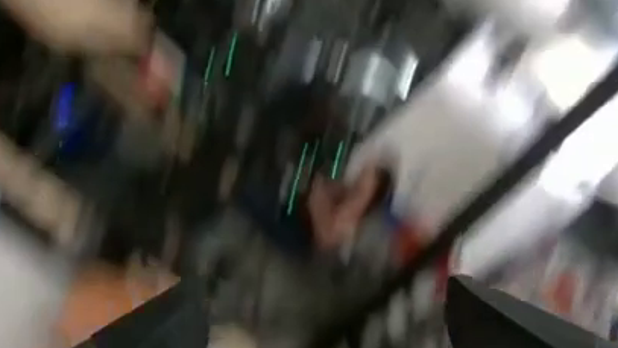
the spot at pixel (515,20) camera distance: 236.5cm
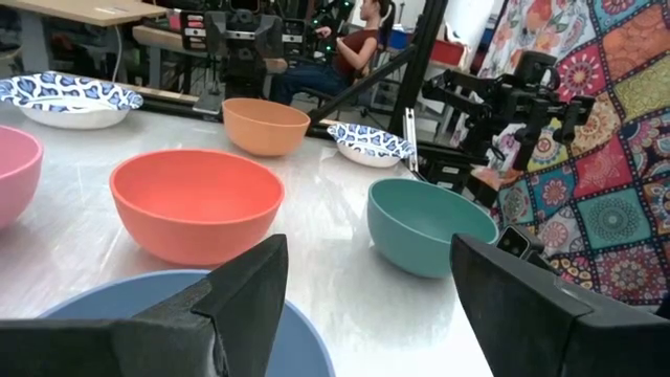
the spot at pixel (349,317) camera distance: 31.3cm
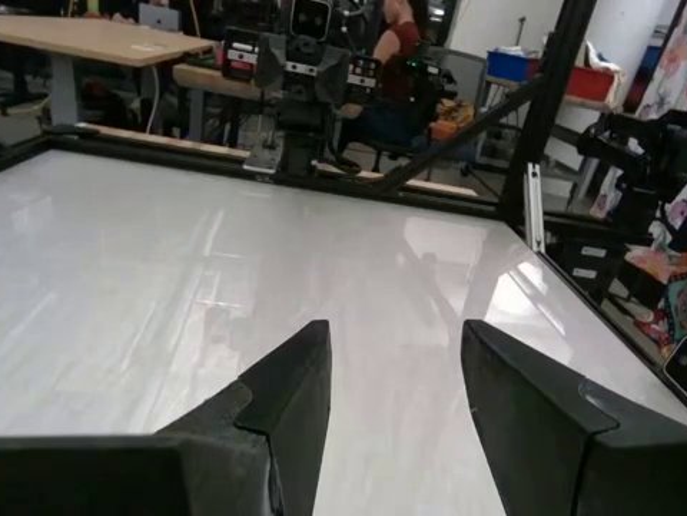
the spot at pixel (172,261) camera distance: 48.0cm
